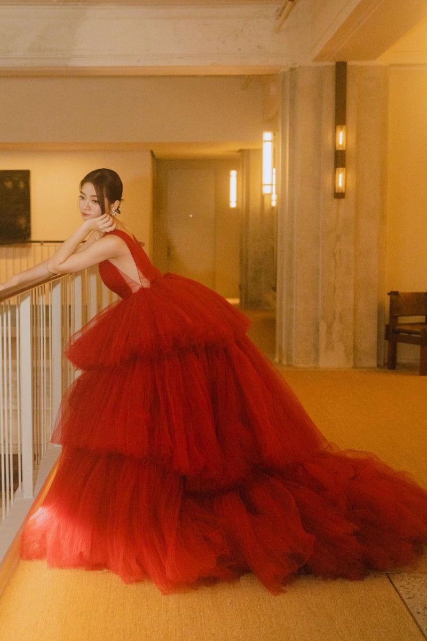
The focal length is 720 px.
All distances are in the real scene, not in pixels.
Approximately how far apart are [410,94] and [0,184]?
723 centimetres

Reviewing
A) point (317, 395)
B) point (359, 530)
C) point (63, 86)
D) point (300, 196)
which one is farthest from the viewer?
point (63, 86)

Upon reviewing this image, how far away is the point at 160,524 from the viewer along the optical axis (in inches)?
95.9

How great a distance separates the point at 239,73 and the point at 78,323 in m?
3.58

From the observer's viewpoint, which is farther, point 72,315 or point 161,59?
point 161,59

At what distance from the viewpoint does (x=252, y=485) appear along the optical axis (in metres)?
2.66

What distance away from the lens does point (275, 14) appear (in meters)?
6.34

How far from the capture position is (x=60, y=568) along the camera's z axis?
8.13 feet

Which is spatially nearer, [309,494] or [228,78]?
[309,494]

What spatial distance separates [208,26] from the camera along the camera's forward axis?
250 inches

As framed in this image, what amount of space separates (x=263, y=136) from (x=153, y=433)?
515cm

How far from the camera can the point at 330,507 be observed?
8.52ft

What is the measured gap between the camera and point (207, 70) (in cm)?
654

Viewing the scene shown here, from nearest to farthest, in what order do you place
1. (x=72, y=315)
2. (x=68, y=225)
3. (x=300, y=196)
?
(x=72, y=315) → (x=300, y=196) → (x=68, y=225)

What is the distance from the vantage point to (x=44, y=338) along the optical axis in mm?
3355

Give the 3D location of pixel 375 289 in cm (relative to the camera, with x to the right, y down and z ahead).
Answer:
(148, -28, 659)

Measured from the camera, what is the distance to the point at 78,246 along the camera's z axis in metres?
2.86

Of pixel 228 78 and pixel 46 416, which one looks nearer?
pixel 46 416

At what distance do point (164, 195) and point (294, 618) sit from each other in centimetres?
1203

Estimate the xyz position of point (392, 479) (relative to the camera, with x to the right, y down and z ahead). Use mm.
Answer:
(720, 641, 2916)

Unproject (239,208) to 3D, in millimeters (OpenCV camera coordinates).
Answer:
(477, -2029, 13055)

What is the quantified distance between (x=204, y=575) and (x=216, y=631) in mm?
240

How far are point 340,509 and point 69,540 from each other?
96 cm
